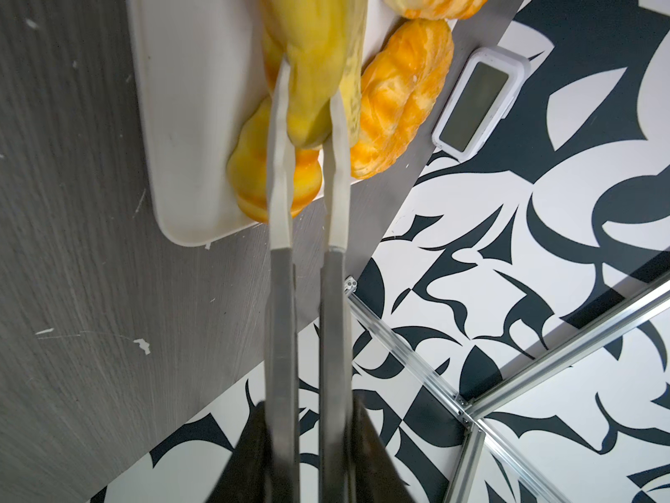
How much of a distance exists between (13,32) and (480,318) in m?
0.766

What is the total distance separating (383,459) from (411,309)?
2.427 ft

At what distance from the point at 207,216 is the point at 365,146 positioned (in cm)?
15.1

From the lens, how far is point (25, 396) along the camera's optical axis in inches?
6.83

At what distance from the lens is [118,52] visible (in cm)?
11.3

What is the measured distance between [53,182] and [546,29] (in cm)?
64.5

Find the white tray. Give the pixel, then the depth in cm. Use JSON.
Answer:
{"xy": [186, 130], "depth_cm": 15.5}

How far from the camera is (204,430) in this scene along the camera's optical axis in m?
0.504

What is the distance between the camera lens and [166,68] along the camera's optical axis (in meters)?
0.129

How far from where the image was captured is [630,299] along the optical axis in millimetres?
505

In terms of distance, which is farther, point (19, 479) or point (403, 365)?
point (403, 365)

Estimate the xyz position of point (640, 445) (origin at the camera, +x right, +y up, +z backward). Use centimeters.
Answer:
(56.3, -33.6, -57.7)

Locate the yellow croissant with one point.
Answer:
(312,53)

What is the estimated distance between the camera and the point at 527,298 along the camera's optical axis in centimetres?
61.1

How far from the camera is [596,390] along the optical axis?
0.587m

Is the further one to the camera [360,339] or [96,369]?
[360,339]

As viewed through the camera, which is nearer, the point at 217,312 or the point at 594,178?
the point at 217,312

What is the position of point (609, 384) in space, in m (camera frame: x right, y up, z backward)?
(0.506, -0.232, -0.574)

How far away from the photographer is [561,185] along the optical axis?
1.728 feet
